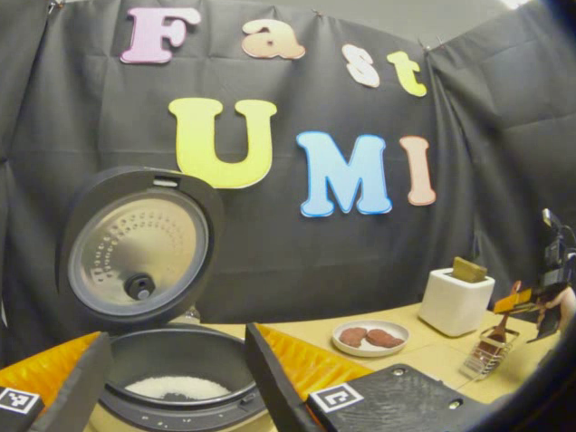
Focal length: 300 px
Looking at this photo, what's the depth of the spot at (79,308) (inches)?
Depth: 11.0 inches.
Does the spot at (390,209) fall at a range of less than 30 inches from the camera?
no
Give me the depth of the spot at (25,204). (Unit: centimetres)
Approximately 56.9 centimetres.
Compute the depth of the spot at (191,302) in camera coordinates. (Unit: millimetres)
Roughly 451 millimetres from the viewpoint.
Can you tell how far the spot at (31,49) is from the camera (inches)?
Estimated at 21.4 inches.
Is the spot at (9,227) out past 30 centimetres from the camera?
yes
